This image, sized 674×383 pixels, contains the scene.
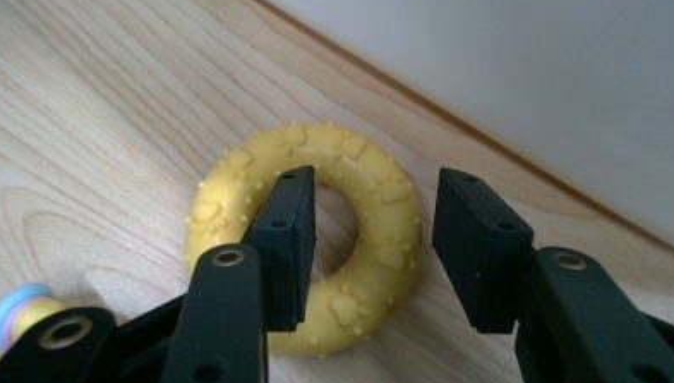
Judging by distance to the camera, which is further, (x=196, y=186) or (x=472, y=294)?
(x=196, y=186)

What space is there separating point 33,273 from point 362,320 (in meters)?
0.106

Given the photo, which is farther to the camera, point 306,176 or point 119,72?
point 119,72

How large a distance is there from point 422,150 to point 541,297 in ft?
0.245

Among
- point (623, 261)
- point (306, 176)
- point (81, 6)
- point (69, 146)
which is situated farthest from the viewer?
point (81, 6)

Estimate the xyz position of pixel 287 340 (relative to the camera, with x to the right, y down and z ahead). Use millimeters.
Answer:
(-12, 36, 91)

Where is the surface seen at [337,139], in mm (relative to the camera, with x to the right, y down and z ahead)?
(0, -14, 101)

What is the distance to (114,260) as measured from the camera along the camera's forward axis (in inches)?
4.79

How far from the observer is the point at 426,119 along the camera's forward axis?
0.443 ft

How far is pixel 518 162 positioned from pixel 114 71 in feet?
0.517

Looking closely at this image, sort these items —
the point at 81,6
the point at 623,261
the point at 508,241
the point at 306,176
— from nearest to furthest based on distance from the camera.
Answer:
the point at 508,241 < the point at 306,176 < the point at 623,261 < the point at 81,6

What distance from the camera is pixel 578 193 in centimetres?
12.3

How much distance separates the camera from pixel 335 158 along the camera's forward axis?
0.099 meters

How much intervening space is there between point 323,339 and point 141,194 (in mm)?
79

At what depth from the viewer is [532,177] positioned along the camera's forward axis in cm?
12.6

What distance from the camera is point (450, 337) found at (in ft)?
0.361

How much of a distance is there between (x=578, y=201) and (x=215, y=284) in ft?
0.387

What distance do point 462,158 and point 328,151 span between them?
55 mm

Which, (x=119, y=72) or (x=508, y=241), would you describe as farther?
(x=119, y=72)

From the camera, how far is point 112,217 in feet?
0.416

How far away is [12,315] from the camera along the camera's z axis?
91 mm

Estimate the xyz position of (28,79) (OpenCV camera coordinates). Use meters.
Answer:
(-0.122, -0.044, 0.149)

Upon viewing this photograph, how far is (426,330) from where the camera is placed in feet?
0.364
